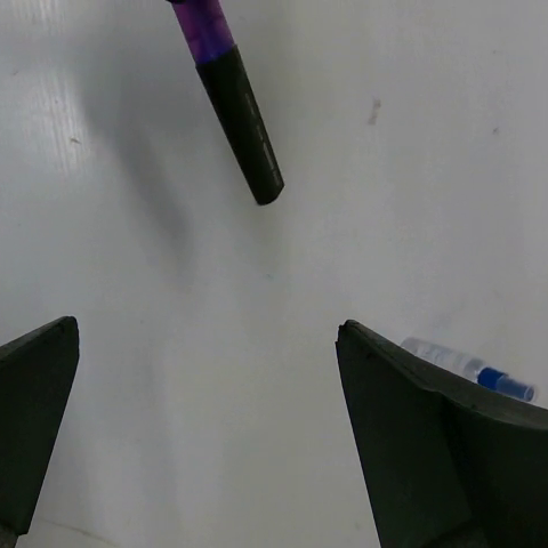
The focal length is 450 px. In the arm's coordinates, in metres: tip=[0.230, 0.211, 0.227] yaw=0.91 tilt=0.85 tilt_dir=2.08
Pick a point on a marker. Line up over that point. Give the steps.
Marker: at (236, 103)
Spot straight below the gripper: (107, 268)
Error right in the picture ≈ 0.034 m
Error up in the picture ≈ 0.088 m
Picture right, in the arm's axes = (cos(yaw), sin(yaw)) = (cos(0.91), sin(0.91)) = (0.614, 0.790)
Picture up, in the arm's axes = (-sin(yaw), cos(yaw)) = (-0.790, 0.614)
Move = error right × picture right + error up × picture up = 0.034 × (0.614, 0.790) + 0.088 × (-0.790, 0.614) = (-0.049, 0.081) m
Goal = tip + move = (0.230, 0.211) + (-0.049, 0.081) = (0.181, 0.292) m
Distance to move = √((-0.049)² + 0.081²) = 0.095 m
Lined up to begin with (within 0.02 m)? 0.095 ≥ 0.02, so no
